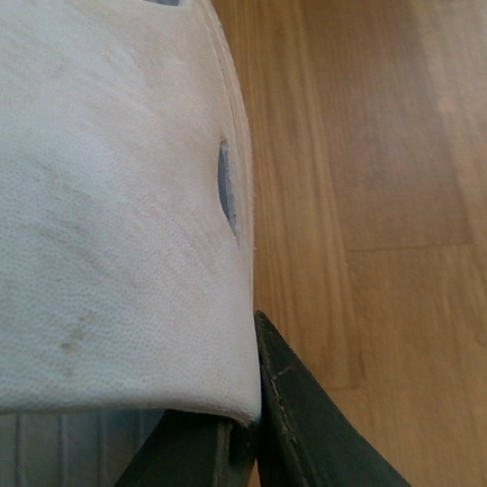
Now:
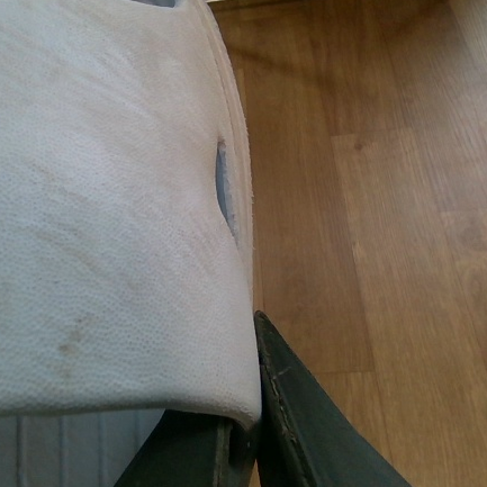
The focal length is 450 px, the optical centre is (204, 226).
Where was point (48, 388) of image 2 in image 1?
moved
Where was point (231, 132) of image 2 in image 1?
moved
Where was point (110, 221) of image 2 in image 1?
moved
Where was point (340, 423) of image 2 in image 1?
on the gripper
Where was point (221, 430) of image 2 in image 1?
on the gripper
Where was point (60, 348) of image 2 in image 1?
moved
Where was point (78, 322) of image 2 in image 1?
moved
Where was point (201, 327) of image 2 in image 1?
moved
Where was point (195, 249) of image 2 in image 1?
moved
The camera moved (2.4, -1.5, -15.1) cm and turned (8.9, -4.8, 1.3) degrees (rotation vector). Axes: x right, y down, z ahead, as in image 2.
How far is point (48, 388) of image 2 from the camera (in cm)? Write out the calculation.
In image 1: it moved, so can't triangulate
Depth by eye: about 5.3 cm
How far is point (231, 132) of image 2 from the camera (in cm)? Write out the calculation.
In image 1: it moved, so can't triangulate
Depth by eye: about 9.3 cm
